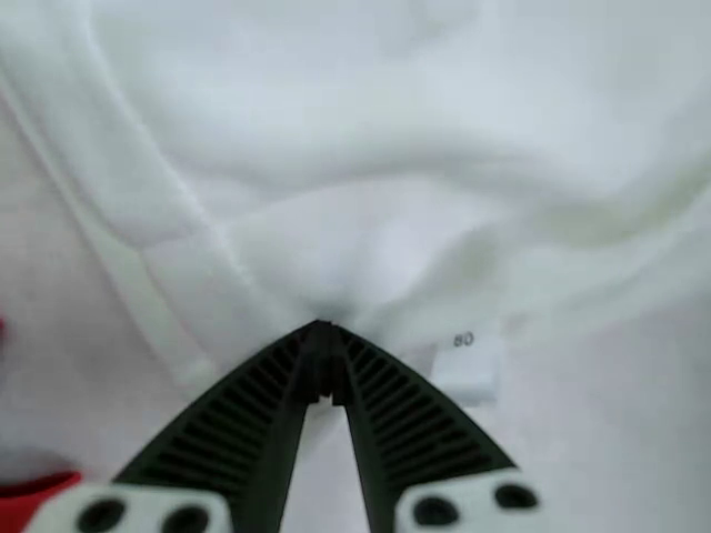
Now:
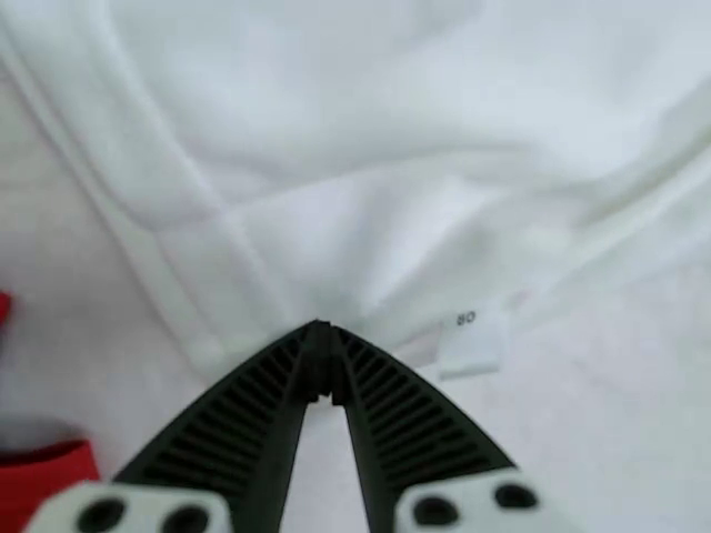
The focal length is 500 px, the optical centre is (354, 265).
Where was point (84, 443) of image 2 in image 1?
[76, 475]
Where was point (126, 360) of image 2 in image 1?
[117, 387]
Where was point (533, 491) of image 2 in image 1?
on the gripper
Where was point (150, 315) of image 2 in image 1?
[141, 339]
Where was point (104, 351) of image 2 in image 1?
[95, 378]
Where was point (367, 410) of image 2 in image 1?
on the gripper
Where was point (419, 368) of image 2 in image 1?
hidden
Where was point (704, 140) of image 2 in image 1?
out of view
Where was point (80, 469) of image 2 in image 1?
hidden
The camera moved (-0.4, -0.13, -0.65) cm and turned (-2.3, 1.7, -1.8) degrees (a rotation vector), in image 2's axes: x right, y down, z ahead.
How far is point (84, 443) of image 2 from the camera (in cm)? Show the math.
In image 1: (76, 475)
Lens distortion: small
With the camera's turn undone = (76, 475) rotated by (2.3, -1.7, 1.8) degrees = (55, 446)
Parallax in x = 55 - 84 = -29 px
Pixels from centre = 55 - 354 = -299 px
Depth = (focal length * move right - pixels from centre * move ahead) / parallax = (500 * (-0.4) - (-299) * (-0.65)) / (-29) = (-200 - 194.35) / (-29) = -394.35 / (-29) = 13.6 cm
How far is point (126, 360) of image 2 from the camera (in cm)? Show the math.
In image 1: (117, 387)
Lens distortion: small
With the camera's turn undone = (117, 387) rotated by (2.3, -1.7, 1.8) degrees = (97, 360)
Parallax in x = 97 - 126 = -29 px
Pixels from centre = 97 - 354 = -257 px
Depth = (focal length * move right - pixels from centre * move ahead) / parallax = (500 * (-0.4) - (-257) * (-0.65)) / (-29) = (-200 - 167.05) / (-29) = -367.05 / (-29) = 12.7 cm
